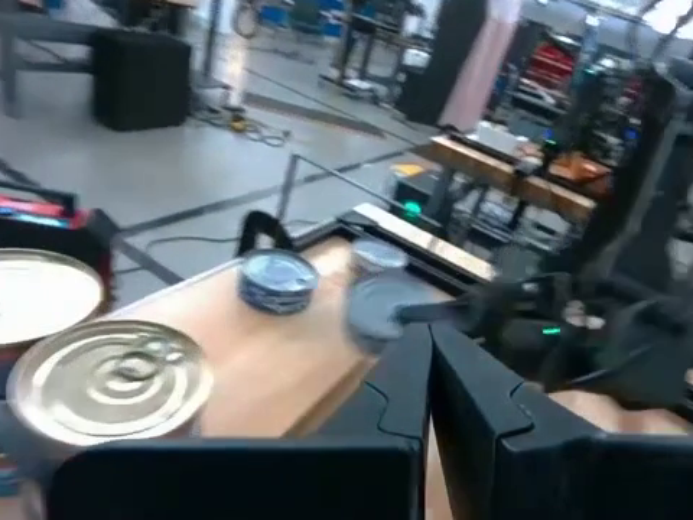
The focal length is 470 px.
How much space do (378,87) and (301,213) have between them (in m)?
3.424

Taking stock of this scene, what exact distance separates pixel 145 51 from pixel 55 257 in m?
3.095

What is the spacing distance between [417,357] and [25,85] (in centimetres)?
414.6

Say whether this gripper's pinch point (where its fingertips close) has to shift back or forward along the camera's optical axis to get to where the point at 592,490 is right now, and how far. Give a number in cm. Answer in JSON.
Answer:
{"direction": "back", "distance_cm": 7.2}

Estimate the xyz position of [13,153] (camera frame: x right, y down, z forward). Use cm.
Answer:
(-170.8, -54.7, 256.6)

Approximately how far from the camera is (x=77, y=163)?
8.704 feet

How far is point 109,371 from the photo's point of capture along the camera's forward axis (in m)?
0.245

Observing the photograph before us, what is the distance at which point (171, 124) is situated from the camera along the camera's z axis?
3403 mm

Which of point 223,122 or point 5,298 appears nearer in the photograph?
point 5,298

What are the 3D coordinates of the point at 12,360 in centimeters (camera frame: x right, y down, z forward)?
(-17.0, 5.1, 25.3)

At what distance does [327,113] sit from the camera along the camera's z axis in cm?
499.0

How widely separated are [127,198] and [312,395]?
235.1 centimetres

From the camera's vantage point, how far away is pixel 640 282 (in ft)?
1.259

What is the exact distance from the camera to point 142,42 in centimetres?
291.9

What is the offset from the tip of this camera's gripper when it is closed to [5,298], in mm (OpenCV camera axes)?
(-208, 1, 167)

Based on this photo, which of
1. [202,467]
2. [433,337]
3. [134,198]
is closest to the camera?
[202,467]

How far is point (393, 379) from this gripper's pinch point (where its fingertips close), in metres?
0.036

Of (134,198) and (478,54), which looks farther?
(478,54)

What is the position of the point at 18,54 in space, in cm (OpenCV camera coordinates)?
(-190.0, -119.7, 289.7)

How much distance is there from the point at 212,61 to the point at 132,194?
2374 millimetres

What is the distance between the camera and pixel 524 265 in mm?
363

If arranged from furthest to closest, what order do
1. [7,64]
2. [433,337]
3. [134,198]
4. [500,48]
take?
[500,48] → [7,64] → [134,198] → [433,337]

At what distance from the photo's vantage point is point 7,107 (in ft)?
9.932

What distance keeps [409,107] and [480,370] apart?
5605mm

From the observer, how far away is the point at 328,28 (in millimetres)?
5617

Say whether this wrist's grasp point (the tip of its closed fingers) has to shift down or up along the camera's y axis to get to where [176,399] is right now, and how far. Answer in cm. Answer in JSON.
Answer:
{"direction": "down", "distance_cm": 4.9}
